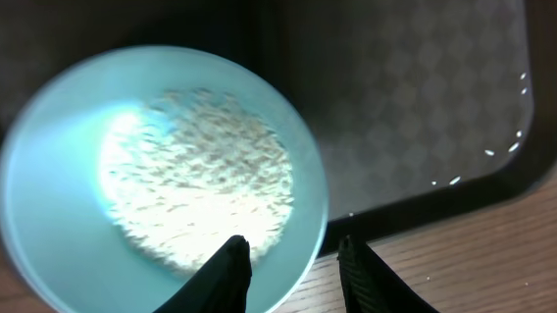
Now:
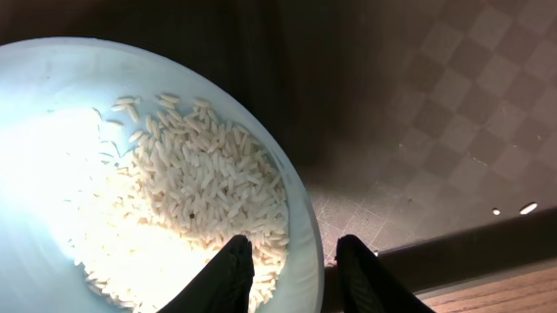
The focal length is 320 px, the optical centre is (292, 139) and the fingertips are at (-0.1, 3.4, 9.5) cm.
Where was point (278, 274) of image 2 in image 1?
[285, 224]
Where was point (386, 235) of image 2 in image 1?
[359, 200]
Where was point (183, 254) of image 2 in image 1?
[215, 210]
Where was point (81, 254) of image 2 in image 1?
[123, 217]
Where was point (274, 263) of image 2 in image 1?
[281, 216]
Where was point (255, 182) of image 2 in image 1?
[268, 157]
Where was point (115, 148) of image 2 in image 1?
[156, 130]
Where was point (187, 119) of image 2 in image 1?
[218, 109]
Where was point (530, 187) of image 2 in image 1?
[455, 165]
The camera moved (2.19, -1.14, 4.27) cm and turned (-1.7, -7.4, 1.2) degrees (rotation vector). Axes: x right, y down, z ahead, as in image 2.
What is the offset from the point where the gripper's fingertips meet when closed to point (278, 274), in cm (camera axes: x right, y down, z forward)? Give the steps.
In image 1: (285, 224)
Lens distortion: small
Corrected for the turn = (285, 224) rotated by (1.7, 7.4, -1.2) degrees = (328, 214)
Shift in y = 214 - 274 = -60 px
Pixels from centre = 214 - 139 = 75 px
Depth = (focal length * move down - pixels from centre * move ahead) / shift = (320 * (-1.14) - 75 * 4.27) / (-60) = (-364.8 - 320.25) / (-60) = -685.05 / (-60) = 11.4 cm
Right of the camera = (x - centre x) * depth / focal length = (278 - 292) * 11.4 / 320 = -0.5 cm
Down from the camera = (y - centre y) * depth / focal length = (274 - 139) * 11.4 / 320 = 4.8 cm
Offset = (right, down, depth) - fingertips = (-0.5, 4.8, 11.4) - (-0.1, 3.4, 9.5) = (-0.4, 1.4, 1.9) cm
Would the fingertips close on that exact spot? no
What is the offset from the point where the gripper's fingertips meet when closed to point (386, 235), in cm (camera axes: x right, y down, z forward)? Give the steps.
In image 1: (359, 200)
Lens distortion: small
Corrected for the turn = (359, 200) rotated by (1.7, 7.4, -1.2) degrees = (404, 190)
Shift in y = 190 - 235 = -45 px
Pixels from centre = 190 - 139 = 51 px
Depth = (focal length * move down - pixels from centre * move ahead) / shift = (320 * (-1.14) - 51 * 4.27) / (-45) = (-364.8 - 217.77) / (-45) = -582.57 / (-45) = 12.9 cm
Right of the camera = (x - centre x) * depth / focal length = (386 - 292) * 12.9 / 320 = 3.8 cm
Down from the camera = (y - centre y) * depth / focal length = (235 - 139) * 12.9 / 320 = 3.9 cm
Offset = (right, down, depth) - fingertips = (3.8, 3.9, 12.9) - (-0.1, 3.4, 9.5) = (3.9, 0.5, 3.4) cm
Would the fingertips close on that exact spot? no
